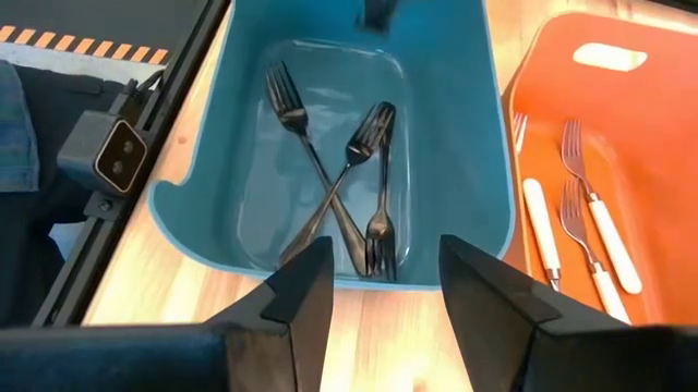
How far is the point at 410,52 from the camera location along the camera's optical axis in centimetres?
33.1

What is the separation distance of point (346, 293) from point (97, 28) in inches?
58.12

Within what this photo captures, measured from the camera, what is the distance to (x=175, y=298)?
0.845ft

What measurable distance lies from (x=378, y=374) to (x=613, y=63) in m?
0.33

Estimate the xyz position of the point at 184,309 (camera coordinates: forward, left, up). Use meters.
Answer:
(0.256, 0.120, -0.083)

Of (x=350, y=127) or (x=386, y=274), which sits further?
(x=350, y=127)

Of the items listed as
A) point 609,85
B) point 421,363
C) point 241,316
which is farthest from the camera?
point 609,85

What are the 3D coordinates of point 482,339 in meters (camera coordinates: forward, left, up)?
(0.077, -0.029, -0.032)

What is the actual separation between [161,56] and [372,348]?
4.379 ft

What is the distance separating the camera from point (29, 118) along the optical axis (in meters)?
0.50

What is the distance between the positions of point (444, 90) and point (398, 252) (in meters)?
0.13

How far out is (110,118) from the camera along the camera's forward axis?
0.792 feet

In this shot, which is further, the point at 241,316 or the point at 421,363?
the point at 421,363

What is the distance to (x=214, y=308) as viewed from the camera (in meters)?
0.26

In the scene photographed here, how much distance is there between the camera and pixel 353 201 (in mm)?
303

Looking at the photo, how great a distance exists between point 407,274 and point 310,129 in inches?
6.06

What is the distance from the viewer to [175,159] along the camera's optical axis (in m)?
0.30

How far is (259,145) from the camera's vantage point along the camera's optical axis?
31.0 cm

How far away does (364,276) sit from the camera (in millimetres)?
277

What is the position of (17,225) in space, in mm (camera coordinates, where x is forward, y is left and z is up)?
(485, 458, -43)

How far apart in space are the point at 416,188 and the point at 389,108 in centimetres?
8.3

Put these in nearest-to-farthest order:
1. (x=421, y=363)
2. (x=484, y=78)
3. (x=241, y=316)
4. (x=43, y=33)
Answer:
(x=241, y=316) < (x=484, y=78) < (x=421, y=363) < (x=43, y=33)

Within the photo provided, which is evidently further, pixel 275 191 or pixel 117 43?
pixel 117 43
